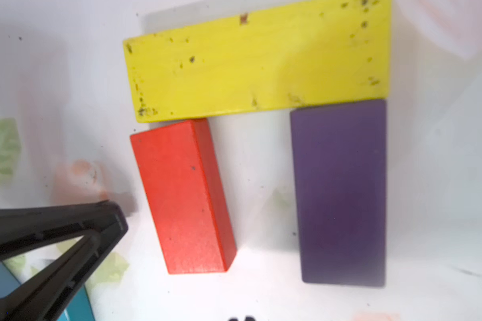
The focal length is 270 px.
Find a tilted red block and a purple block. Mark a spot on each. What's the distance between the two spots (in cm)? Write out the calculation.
Tilted red block: at (183, 198), depth ≈ 10.6 cm
Purple block: at (341, 190), depth ≈ 8.8 cm
Offset in the image plane ≈ 5.5 cm
Depth offset = 10.6 - 8.8 = 1.8 cm
Total distance = sqrt(offset in the image plane^2 + depth offset^2) = sqrt(5.5^2 + 1.8^2) = 5.8 cm
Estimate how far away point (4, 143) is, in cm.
14.6
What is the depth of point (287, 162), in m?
0.11
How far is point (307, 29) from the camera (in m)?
0.08
